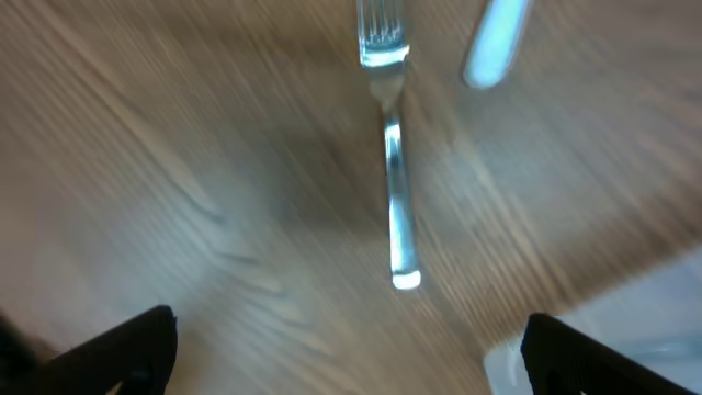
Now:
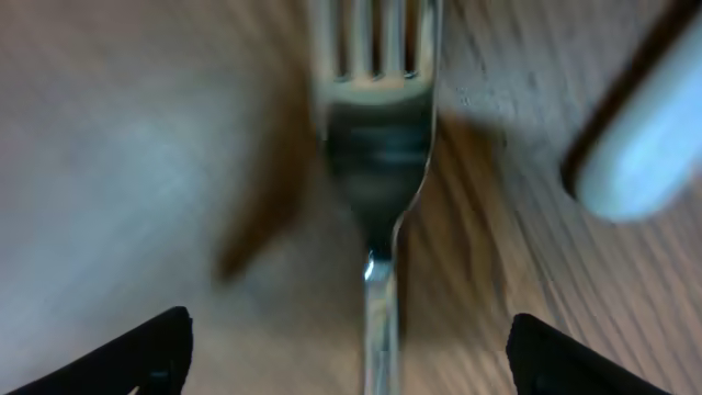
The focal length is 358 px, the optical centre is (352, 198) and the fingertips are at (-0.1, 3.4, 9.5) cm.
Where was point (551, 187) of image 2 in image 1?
[456, 81]
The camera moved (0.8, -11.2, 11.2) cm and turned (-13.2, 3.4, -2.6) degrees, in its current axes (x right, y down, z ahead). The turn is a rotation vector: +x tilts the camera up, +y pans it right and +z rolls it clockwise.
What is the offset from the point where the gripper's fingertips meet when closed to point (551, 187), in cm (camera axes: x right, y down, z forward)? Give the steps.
In image 1: (456, 81)
Lens distortion: small
Without the rotation = (456, 81) rotated by (13.2, -3.4, 2.6) degrees = (451, -12)
Shift in y = -12 - 187 = -199 px
Pixels from centre = -12 - 198 = -210 px
Depth = (focal length · move down - pixels from centre · move ahead) / shift = (358 · (-11.2) - (-210) · 11.2) / (-199) = (-4009.6 - (-2352)) / (-199) = -1657.6 / (-199) = 8.3 cm
Right of the camera = (x - centre x) · depth / focal length = (551 - 352) · 8.3 / 358 = 4.6 cm
Down from the camera = (y - centre y) · depth / focal length = (187 - 198) · 8.3 / 358 = -0.3 cm
Offset = (right, down, depth) - fingertips = (4.6, -0.3, 8.3) - (-0.1, 3.4, 9.5) = (4.7, -3.7, -1.2) cm
If I closed now, would that point be between the fingertips? no
